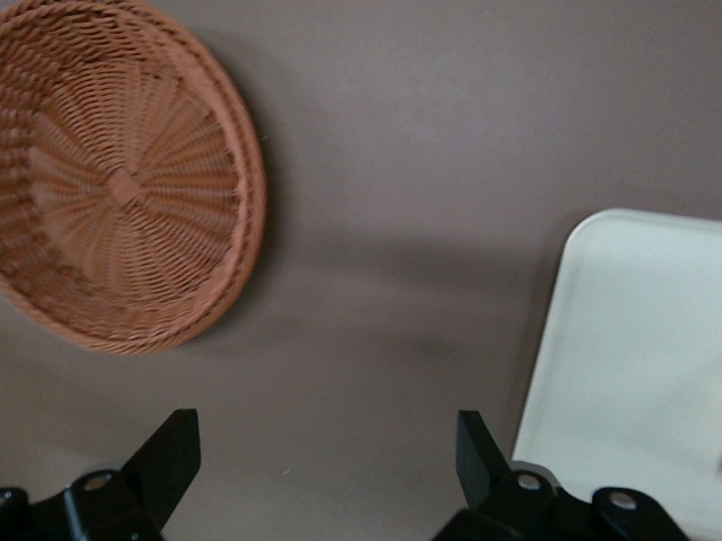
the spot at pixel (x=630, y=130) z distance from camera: 12.7 inches.
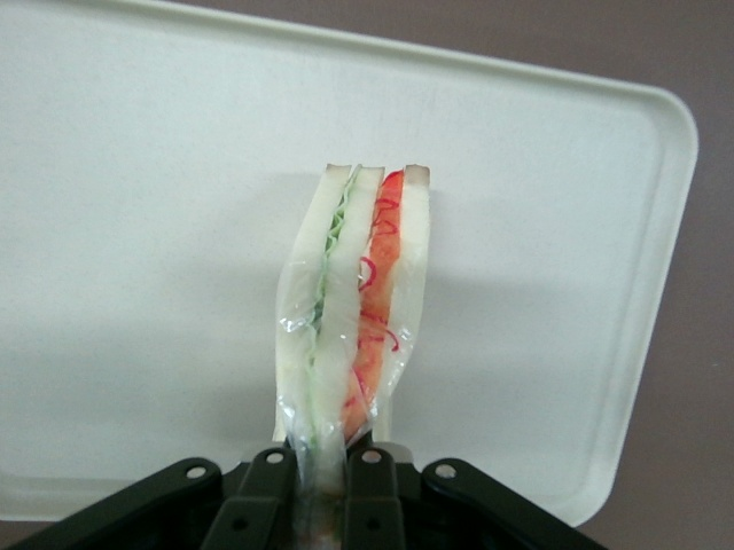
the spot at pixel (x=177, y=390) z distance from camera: 9.6 inches.
